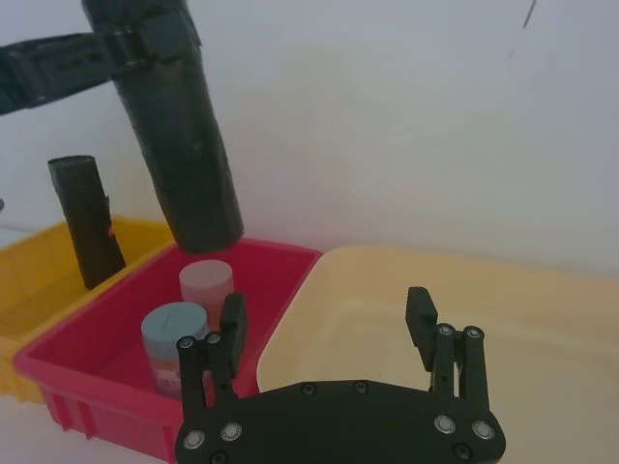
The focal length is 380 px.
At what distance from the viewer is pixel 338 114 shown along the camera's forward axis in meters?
0.417

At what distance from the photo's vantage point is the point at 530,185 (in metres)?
0.384

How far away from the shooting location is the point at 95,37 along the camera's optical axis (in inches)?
6.54

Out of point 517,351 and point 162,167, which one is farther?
point 517,351

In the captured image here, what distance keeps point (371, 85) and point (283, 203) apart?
179mm

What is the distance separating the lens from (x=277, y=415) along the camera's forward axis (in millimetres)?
108

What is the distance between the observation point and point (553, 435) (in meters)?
0.298

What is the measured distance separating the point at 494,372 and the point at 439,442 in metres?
0.312

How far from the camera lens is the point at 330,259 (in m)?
0.421

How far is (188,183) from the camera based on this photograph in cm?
21.0

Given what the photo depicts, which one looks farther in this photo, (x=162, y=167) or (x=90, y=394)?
(x=90, y=394)

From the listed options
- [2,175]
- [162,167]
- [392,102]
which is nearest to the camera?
[162,167]

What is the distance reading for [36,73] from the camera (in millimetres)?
158

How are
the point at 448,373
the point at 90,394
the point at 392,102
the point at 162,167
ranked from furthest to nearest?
the point at 392,102, the point at 90,394, the point at 162,167, the point at 448,373

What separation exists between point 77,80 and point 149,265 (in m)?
0.265

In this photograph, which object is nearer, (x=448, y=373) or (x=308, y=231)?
(x=448, y=373)

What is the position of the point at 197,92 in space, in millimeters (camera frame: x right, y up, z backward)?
(-59, 73, -196)

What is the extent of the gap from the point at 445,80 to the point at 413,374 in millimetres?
287

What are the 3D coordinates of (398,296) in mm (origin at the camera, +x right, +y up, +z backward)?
(103, -76, -449)

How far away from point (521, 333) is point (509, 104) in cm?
23.9

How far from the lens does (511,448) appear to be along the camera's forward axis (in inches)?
11.41

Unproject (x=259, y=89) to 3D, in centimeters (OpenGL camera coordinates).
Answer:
(-5.9, 16.3, -43.3)

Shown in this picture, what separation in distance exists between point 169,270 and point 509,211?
14.97 inches
